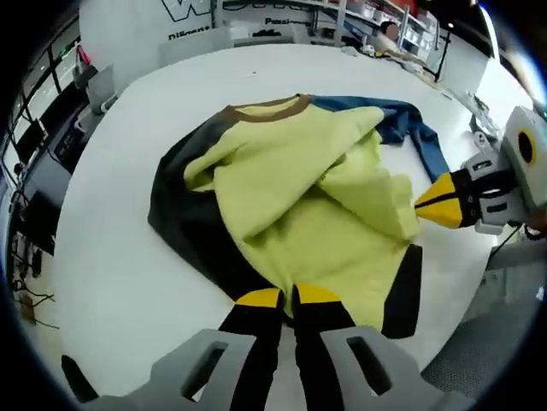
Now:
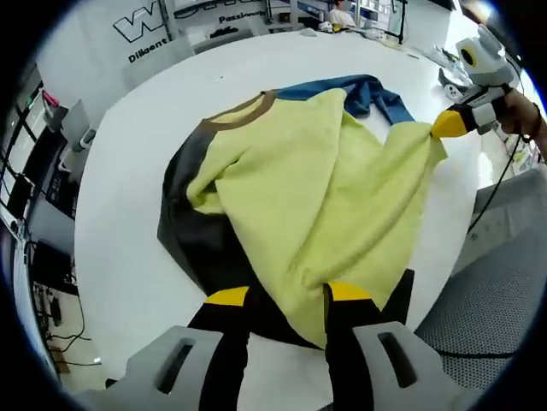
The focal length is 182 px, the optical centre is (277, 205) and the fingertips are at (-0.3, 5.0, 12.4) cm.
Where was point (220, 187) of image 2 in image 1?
[218, 175]
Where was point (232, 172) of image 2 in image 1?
[234, 163]
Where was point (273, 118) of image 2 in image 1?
[297, 122]
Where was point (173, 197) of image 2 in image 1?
[169, 174]
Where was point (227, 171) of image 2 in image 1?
[231, 161]
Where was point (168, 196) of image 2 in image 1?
[164, 172]
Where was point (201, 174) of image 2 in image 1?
[205, 157]
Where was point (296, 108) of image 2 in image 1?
[322, 117]
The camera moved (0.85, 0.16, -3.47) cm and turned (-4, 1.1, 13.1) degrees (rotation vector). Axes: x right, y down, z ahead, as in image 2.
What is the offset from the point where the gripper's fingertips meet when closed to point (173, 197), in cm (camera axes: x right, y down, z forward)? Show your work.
In image 1: (169, 174)
Lens distortion: large, but it mostly cancels out here
With the camera's turn undone = (169, 174) rotated by (4, -1.1, -13.1) degrees = (157, 187)
Shift in x = 157 - 173 = -16 px
Pixels from centre = 157 - 277 = -120 px
Depth = (focal length * move right - pixels from centre * move ahead) / shift = (182 * 0.85 - (-120) * (-3.47)) / (-16) = (154.7 - 416.4) / (-16) = -261.7 / (-16) = 16.4 cm
Right of the camera ≈ -10.6 cm
Down from the camera ≈ -0.8 cm
From the fingertips = (right, down, depth) - fingertips = (-10.6, -0.8, 16.4) - (-0.3, 5.0, 12.4) = (-10.3, -5.8, 4.0) cm
Between the fingers? no
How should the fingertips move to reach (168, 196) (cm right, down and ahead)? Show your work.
In image 1: (164, 172)
Lens distortion: large, but it mostly cancels out here
With the camera's turn undone = (164, 172) rotated by (4, -1.1, -13.1) degrees = (152, 186)
Shift in x = 152 - 168 = -16 px
Pixels from centre = 152 - 277 = -125 px
Depth = (focal length * move right - pixels from centre * move ahead) / shift = (182 * 0.85 - (-125) * (-3.47)) / (-16) = (154.7 - 433.75) / (-16) = -279.05 / (-16) = 17.4 cm
Right of the camera ≈ -12.0 cm
Down from the camera ≈ -1.0 cm
From the fingertips = (right, down, depth) - fingertips = (-12.0, -1.0, 17.4) - (-0.3, 5.0, 12.4) = (-11.7, -6.0, 5.0) cm
Between the fingers? no
